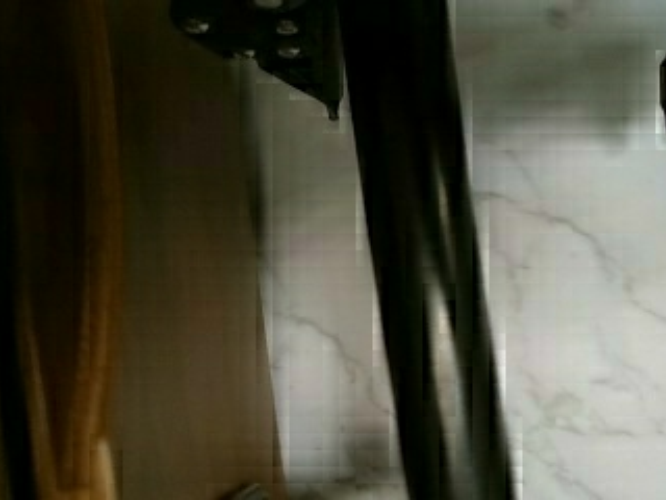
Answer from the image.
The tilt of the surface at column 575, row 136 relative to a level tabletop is 0°.
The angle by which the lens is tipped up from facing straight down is 9°.
